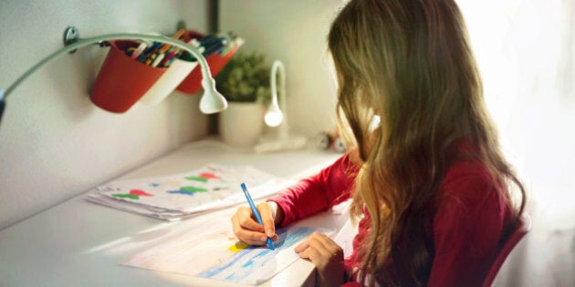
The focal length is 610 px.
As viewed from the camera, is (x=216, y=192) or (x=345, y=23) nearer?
(x=345, y=23)

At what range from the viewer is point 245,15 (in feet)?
5.83

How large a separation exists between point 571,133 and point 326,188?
0.53 metres

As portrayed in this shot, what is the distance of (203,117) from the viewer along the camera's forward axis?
181cm

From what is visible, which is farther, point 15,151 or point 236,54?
point 236,54

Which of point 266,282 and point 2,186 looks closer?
point 266,282

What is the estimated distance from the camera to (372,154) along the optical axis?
97 cm

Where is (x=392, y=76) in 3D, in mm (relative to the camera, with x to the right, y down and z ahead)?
(157, -101, 920)

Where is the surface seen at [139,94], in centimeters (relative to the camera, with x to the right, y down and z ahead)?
(-31, -10, 127)

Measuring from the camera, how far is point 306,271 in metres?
0.94

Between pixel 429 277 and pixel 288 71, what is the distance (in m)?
0.96

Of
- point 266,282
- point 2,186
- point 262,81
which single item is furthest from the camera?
point 262,81

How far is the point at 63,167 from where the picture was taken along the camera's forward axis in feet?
4.00

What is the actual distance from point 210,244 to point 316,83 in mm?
826

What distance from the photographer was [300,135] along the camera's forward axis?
5.88 feet

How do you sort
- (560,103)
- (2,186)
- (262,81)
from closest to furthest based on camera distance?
(2,186), (560,103), (262,81)

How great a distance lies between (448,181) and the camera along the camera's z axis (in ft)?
2.91

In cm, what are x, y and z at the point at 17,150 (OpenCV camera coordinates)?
(-48, 1, 109)

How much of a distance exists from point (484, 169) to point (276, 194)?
525 mm

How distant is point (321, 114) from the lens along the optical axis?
5.82 ft

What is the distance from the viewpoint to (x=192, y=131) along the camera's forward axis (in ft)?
5.73

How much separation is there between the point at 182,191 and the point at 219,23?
69 cm

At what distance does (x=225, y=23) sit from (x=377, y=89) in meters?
0.96
